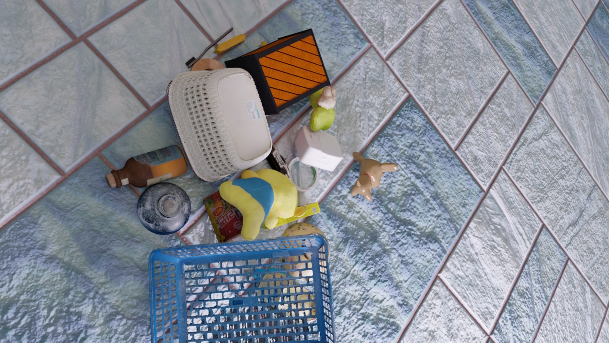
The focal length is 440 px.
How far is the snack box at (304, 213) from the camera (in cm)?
107.5
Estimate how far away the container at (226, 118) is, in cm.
95.0
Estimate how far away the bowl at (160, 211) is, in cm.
92.7
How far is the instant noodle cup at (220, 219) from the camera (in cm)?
97.4
